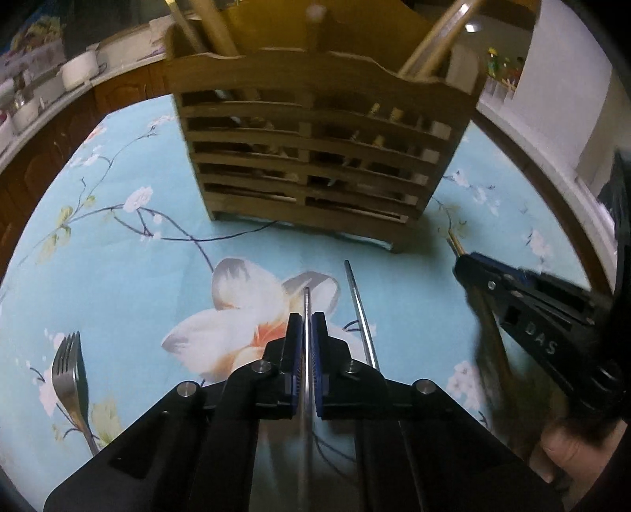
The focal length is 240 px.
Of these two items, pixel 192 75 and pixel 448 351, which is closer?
pixel 192 75

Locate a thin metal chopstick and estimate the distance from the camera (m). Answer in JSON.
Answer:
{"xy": [305, 303], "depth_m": 0.137}

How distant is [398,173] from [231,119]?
0.092m

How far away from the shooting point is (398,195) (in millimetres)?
132

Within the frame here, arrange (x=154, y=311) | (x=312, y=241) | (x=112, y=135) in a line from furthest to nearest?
(x=112, y=135), (x=312, y=241), (x=154, y=311)

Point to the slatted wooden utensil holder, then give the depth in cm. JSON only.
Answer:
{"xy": [315, 157], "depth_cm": 11.8}

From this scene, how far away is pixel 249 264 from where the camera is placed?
0.149m

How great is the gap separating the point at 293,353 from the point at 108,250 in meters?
0.165

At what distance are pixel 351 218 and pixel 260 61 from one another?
10.3 centimetres

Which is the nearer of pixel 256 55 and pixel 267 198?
pixel 256 55

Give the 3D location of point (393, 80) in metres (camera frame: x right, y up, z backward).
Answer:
(0.037, 0.072, -0.074)

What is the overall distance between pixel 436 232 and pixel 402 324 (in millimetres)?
90

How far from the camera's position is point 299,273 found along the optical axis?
0.148 meters

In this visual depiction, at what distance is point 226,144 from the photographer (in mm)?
119

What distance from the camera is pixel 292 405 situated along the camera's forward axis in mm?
67

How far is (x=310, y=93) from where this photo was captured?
0.087 m

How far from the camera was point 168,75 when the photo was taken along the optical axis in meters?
0.080

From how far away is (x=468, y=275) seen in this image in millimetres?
136

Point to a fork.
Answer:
[71,366]

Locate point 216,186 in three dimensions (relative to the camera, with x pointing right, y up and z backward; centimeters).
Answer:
(-5.6, 4.7, -14.6)
